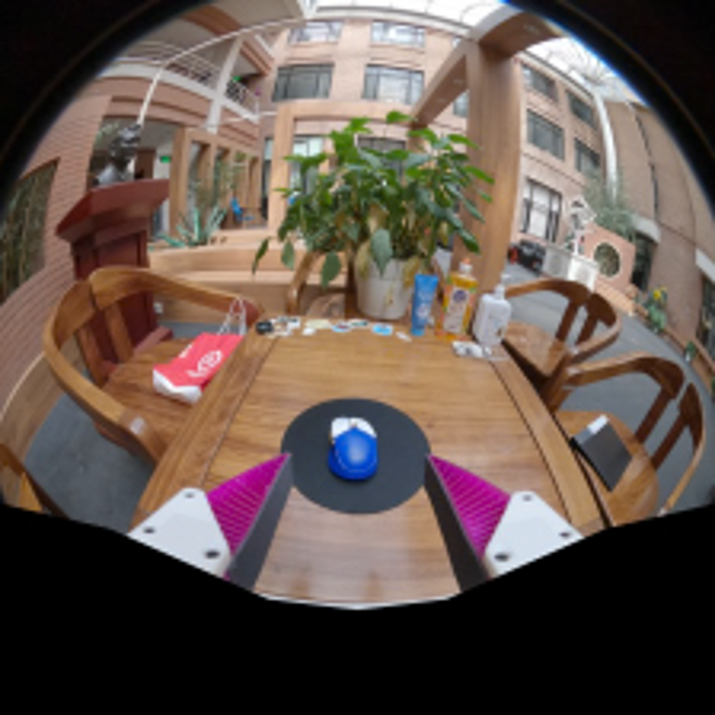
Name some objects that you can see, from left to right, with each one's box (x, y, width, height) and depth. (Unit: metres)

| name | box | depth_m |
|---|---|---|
| red and white bag | [153, 303, 93, 102] | 0.639 |
| black round mat | [281, 399, 150, 115] | 0.388 |
| wooden chair | [284, 252, 70, 67] | 1.328 |
| blue tube | [412, 275, 25, 60] | 0.653 |
| yellow bottle | [437, 259, 42, 79] | 0.680 |
| white pump bottle | [472, 275, 39, 73] | 0.663 |
| wooden chair | [504, 278, 118, 124] | 1.054 |

